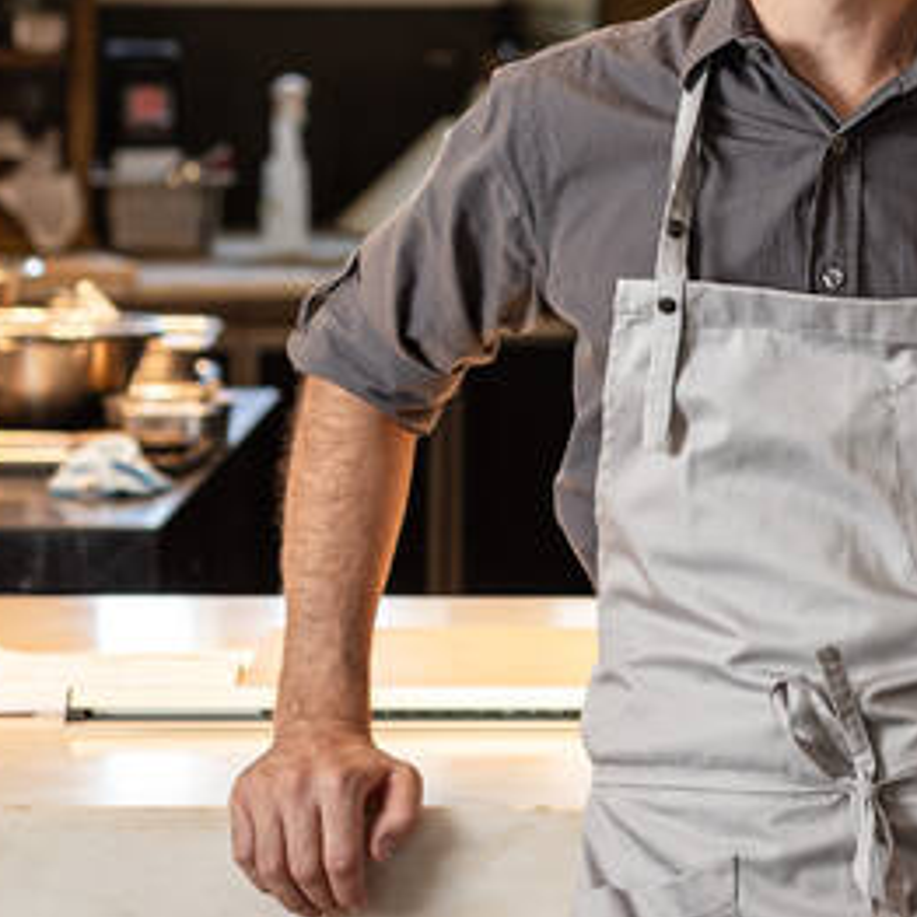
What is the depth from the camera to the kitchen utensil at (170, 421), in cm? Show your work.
Edge pixels: (110, 415), (228, 415)
Actual size across the view ≈ 16.3 cm
Size in pixels = 228 − 110 = 118 px
Focal length ≈ 3220 px
Depth = focal length × actual size / size in pixels = 3220 × 16.3 / 118 = 444.8 cm
